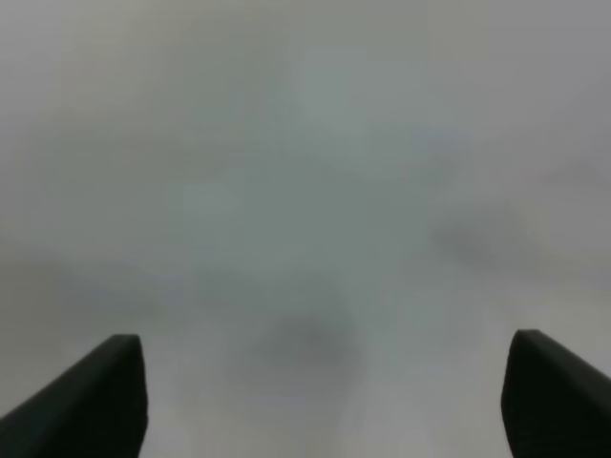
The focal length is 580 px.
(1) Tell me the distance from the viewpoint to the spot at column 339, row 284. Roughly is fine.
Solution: approximately 7 inches
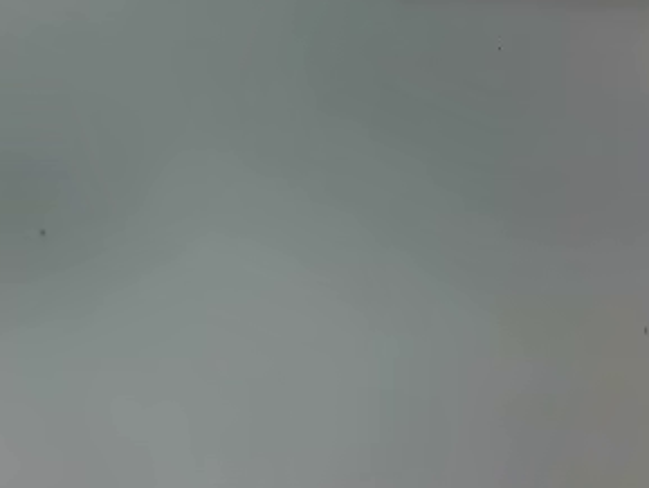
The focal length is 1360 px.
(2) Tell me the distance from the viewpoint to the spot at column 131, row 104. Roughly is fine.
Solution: approximately 18 inches
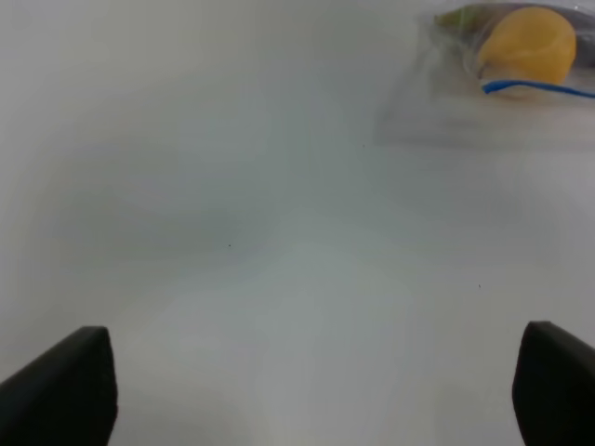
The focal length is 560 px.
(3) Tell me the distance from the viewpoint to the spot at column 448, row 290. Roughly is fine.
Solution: approximately 17 inches
